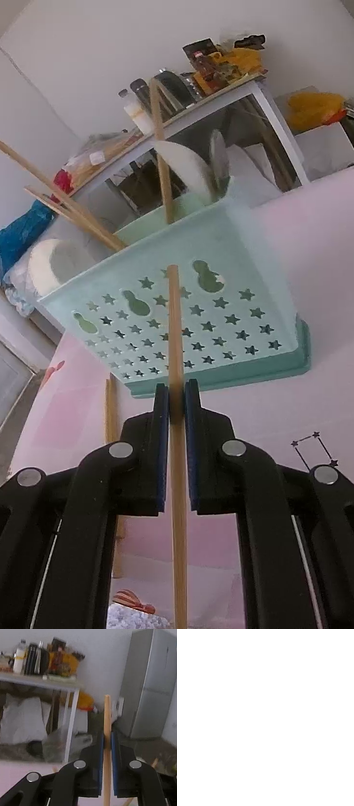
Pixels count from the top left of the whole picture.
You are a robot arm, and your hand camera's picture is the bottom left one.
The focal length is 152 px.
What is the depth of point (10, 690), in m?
1.64
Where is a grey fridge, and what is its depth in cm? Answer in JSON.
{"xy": [149, 694], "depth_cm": 200.3}
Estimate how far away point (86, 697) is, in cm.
218.5
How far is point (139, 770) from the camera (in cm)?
7.1
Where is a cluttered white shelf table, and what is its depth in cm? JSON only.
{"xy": [21, 679], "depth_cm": 86.4}
